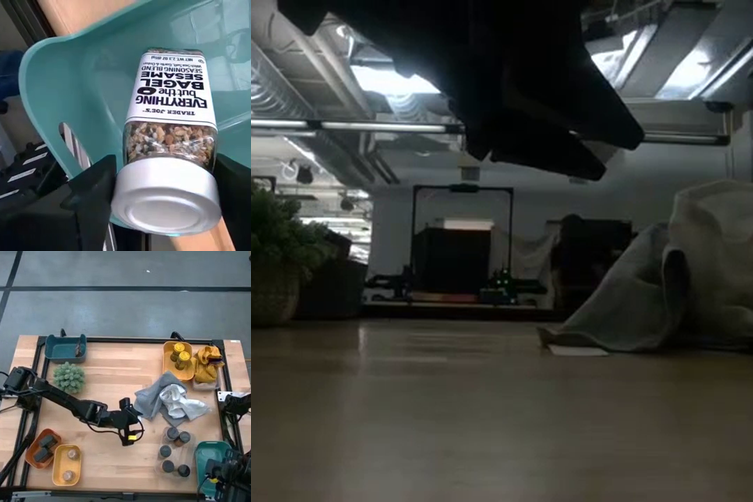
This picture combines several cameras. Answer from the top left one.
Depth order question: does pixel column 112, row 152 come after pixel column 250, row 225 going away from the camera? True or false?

True.

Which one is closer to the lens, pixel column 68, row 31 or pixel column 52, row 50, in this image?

Pixel column 52, row 50 is in front.

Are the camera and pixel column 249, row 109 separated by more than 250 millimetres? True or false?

False.

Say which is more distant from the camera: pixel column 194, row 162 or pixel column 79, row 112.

My answer is pixel column 79, row 112.

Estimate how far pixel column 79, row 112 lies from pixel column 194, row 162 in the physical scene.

They're about 114 millimetres apart.

